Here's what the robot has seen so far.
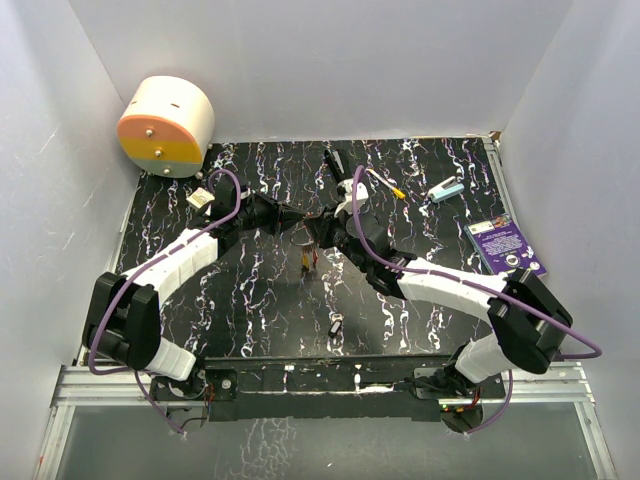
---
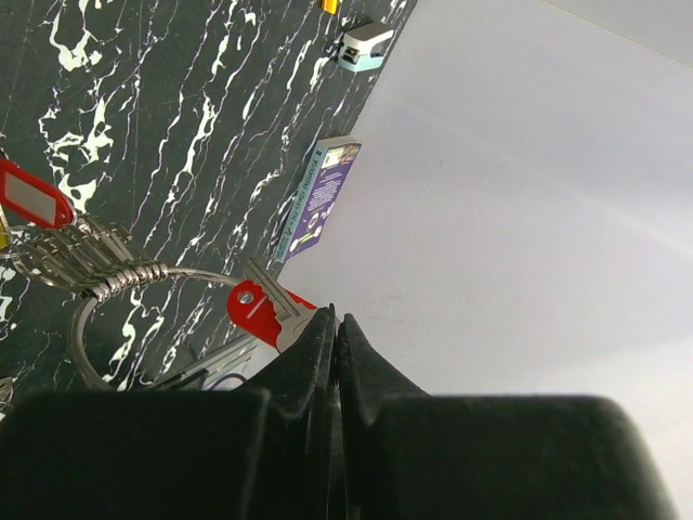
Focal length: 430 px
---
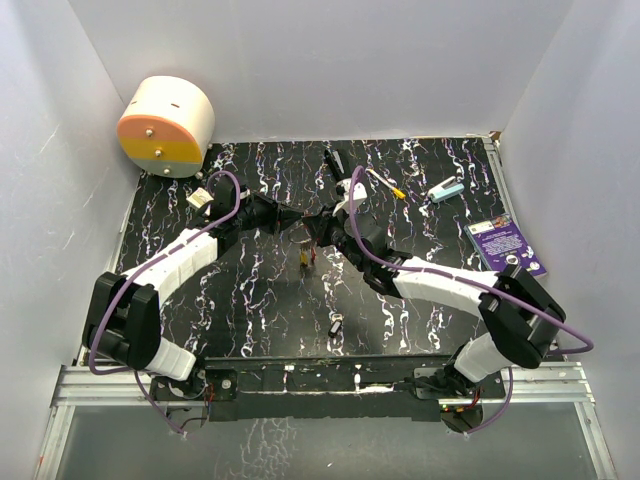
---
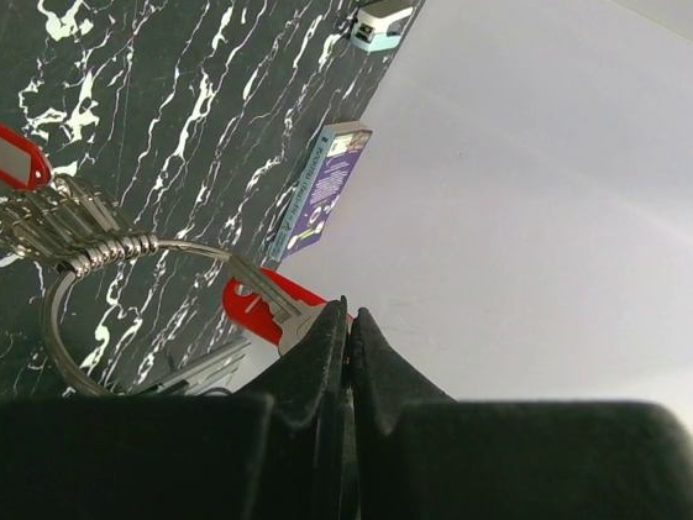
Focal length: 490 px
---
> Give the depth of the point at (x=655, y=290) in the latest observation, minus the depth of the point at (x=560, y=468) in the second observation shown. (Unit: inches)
26.2 in.
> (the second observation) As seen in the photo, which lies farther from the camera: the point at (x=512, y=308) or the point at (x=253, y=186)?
The point at (x=512, y=308).
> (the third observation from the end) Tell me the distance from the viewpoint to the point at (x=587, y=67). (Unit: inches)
26.1 in.
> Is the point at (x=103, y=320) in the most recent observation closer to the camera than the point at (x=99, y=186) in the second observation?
No.
